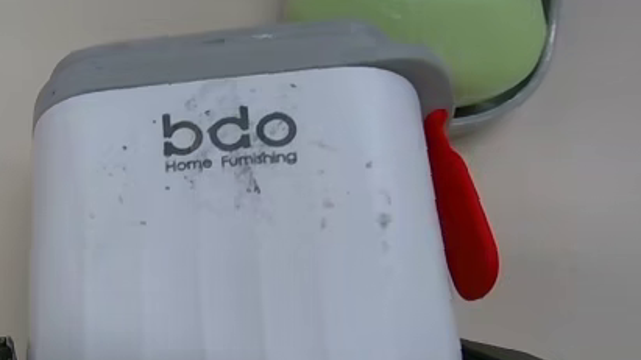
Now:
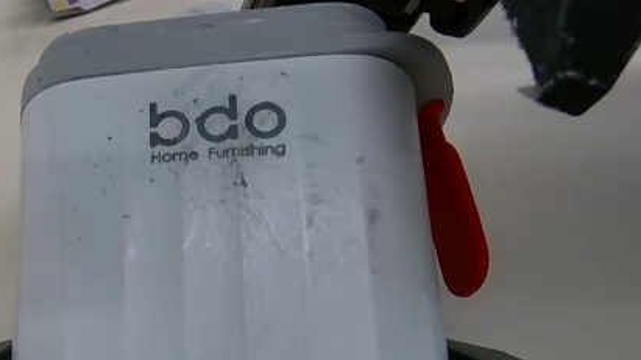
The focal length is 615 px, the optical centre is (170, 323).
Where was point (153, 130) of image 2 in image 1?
moved
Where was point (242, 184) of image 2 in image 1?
moved
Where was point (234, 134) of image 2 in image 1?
moved
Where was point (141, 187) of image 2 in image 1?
moved
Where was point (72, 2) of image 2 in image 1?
out of view
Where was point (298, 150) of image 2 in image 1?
moved
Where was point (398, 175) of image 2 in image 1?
moved
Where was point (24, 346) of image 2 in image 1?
moved
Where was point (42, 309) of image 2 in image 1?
moved
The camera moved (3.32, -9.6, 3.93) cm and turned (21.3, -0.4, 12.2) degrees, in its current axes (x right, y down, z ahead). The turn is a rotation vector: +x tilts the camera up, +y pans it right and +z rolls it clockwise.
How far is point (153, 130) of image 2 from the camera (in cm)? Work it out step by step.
Match in image 1: it moved, so can't triangulate
Depth by eye ≈ 8.7 cm
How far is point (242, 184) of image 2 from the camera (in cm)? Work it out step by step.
Match in image 1: it moved, so can't triangulate
Depth by eye ≈ 8.2 cm
